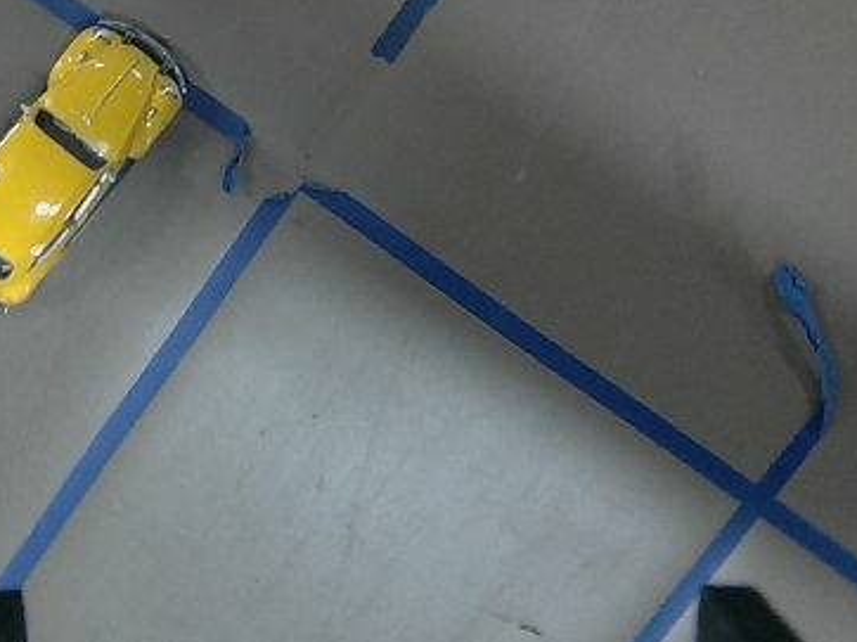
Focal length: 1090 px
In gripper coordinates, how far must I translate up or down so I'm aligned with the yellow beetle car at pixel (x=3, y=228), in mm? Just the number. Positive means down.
-24
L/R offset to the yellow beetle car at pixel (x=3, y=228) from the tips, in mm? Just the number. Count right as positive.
-115
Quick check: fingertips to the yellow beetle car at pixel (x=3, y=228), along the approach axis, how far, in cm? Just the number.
24.8
